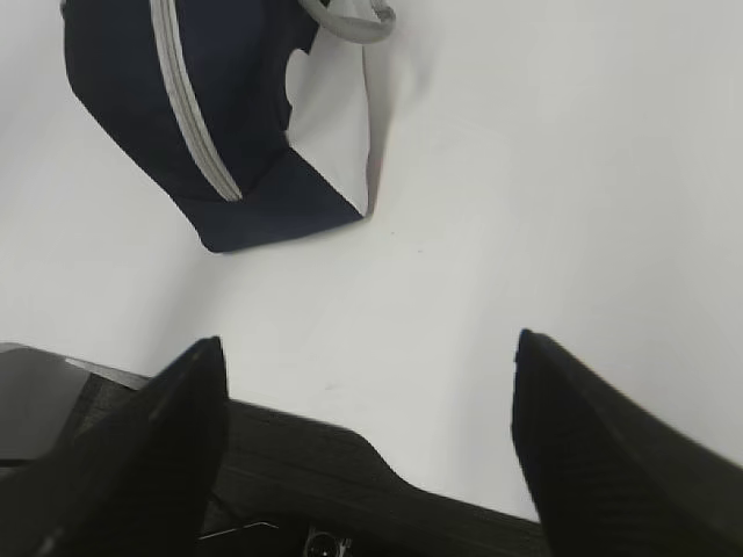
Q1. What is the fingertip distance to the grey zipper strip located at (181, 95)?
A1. 9.6 in

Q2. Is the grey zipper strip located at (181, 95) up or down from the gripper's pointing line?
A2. up

